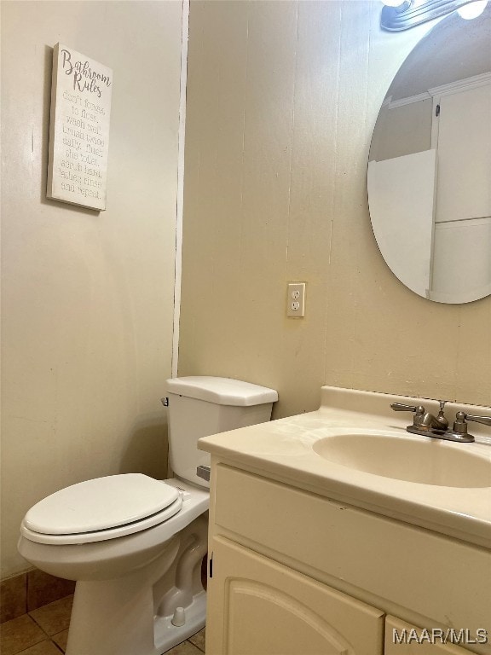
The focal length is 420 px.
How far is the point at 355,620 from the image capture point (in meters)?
0.62

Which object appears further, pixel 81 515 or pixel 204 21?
pixel 204 21

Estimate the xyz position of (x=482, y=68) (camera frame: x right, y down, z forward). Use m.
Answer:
(0.56, -0.61, 0.99)

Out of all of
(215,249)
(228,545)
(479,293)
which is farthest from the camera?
(215,249)

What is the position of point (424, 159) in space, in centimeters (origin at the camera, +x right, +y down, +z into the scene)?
(46, -43, 108)

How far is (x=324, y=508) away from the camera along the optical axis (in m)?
0.66

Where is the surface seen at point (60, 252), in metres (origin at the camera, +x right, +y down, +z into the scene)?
(-0.62, -0.25, 1.39)

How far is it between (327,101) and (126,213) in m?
0.80

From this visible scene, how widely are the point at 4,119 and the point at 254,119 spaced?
789 mm

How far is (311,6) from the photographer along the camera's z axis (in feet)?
4.31

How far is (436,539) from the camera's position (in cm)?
56

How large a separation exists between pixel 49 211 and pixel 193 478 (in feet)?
3.23

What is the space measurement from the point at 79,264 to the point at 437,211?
1129mm

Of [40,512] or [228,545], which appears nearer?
[228,545]

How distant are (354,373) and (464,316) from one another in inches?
12.7

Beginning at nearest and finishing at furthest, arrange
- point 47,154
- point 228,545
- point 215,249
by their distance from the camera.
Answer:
1. point 228,545
2. point 47,154
3. point 215,249

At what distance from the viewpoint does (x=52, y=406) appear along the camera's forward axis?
1395mm

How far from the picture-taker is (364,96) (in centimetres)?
119

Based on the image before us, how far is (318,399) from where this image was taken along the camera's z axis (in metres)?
1.28

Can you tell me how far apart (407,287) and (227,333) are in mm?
672

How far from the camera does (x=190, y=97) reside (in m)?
1.71

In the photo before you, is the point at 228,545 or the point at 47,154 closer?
the point at 228,545

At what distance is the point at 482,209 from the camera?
0.99m
